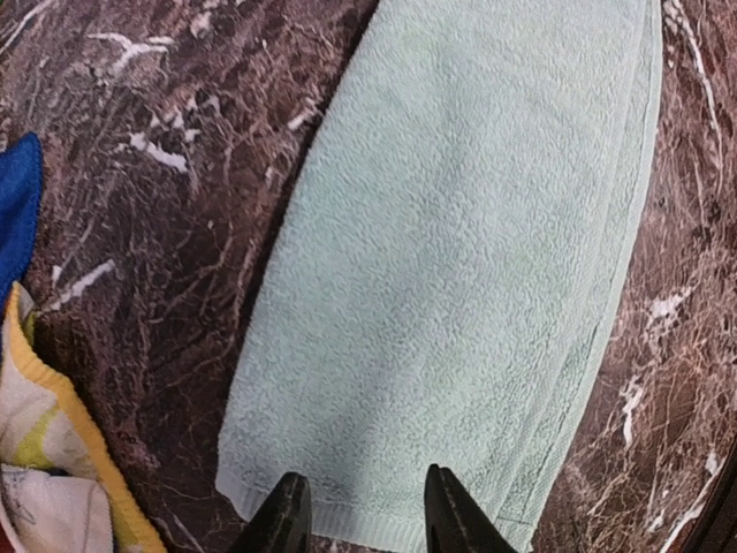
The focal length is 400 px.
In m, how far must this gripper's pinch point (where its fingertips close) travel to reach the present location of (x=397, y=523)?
0.06

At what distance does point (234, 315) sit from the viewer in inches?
5.89

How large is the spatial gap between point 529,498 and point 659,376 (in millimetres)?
77

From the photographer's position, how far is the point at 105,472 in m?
0.15

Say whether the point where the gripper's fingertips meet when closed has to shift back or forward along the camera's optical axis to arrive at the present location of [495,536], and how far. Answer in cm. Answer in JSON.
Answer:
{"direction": "back", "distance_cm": 3.2}

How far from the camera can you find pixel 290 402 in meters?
0.13

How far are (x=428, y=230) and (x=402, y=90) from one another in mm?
57

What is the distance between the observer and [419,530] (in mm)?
131

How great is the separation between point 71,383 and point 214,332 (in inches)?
3.54

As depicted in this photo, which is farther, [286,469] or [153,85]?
[153,85]

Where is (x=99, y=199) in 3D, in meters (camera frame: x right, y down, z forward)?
(-0.123, -0.037, 0.158)

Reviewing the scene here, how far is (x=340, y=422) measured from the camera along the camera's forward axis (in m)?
0.13

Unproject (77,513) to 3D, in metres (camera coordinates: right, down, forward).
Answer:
(-0.132, 0.111, 0.130)

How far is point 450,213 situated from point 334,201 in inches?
1.69

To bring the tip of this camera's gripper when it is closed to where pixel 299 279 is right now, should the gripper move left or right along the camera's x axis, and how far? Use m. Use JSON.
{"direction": "left", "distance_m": 0.022}

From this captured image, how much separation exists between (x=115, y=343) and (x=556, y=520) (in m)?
0.21

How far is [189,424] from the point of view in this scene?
0.15 metres

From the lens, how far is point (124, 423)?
15.2 centimetres

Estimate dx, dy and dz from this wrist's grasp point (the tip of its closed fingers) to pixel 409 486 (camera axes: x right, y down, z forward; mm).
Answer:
(17, 24, 41)

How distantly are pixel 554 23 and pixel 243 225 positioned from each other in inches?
6.61

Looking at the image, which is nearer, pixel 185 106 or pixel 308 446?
pixel 308 446

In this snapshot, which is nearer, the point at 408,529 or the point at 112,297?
the point at 408,529

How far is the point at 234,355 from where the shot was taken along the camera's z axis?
149mm

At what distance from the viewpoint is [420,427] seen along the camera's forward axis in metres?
0.14

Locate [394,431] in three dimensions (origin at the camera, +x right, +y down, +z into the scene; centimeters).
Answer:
(1.3, 5.5, 13.5)
